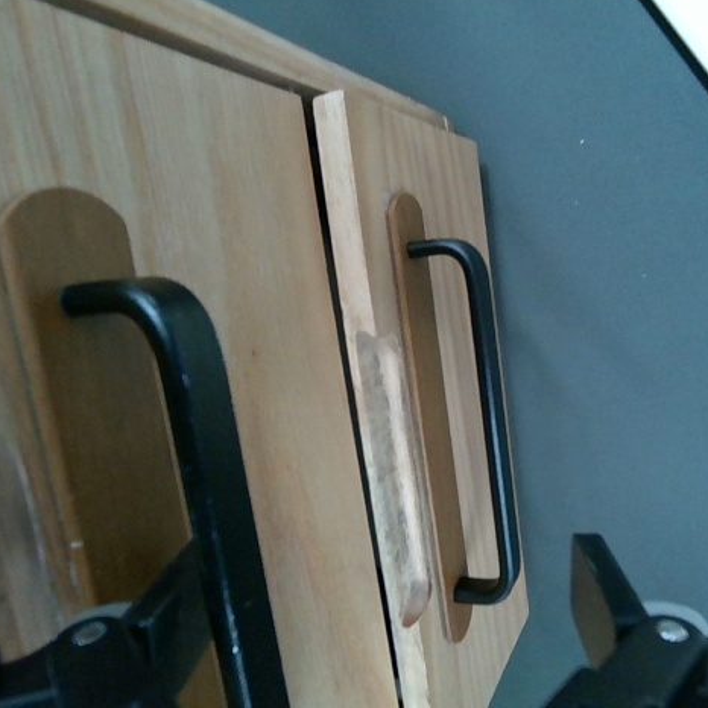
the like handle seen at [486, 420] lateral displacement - 34 mm to the right
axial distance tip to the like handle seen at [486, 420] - 104 mm
